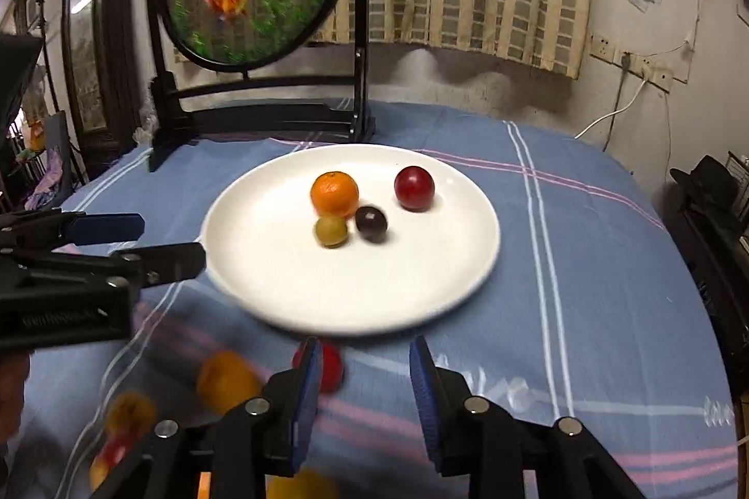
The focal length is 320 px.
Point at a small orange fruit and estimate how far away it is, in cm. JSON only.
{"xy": [227, 381], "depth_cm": 15.5}
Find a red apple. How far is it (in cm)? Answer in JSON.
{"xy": [413, 182], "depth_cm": 28.5}
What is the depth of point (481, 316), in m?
0.22
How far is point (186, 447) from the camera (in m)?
0.06
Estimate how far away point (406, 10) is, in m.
0.70
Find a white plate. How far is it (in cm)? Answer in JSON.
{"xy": [265, 256], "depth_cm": 26.0}
